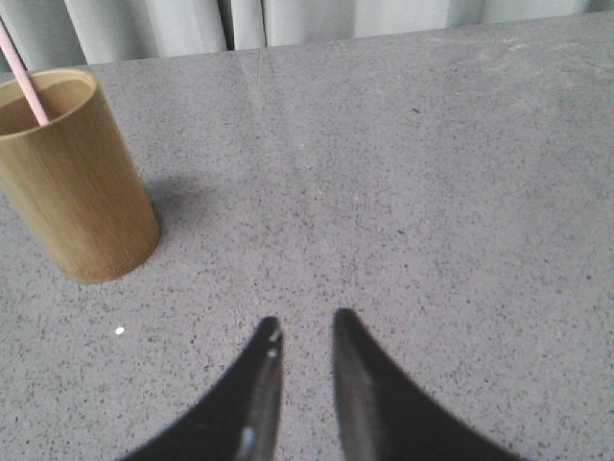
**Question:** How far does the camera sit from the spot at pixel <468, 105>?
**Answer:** 47.8 centimeters.

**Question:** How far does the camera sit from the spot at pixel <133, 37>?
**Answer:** 63.9 centimeters.

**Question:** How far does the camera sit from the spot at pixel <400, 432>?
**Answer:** 6.5 centimeters.

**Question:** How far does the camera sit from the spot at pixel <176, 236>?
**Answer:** 37.7 centimeters.

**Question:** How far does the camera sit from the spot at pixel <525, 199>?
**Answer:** 37.3 centimeters.

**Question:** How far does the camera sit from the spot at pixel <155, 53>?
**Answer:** 65.3 centimeters.

